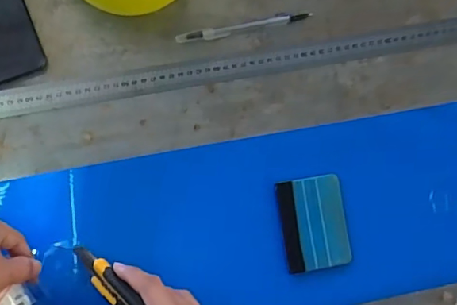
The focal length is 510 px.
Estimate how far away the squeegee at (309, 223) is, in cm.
55.3
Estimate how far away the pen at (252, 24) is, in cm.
55.8
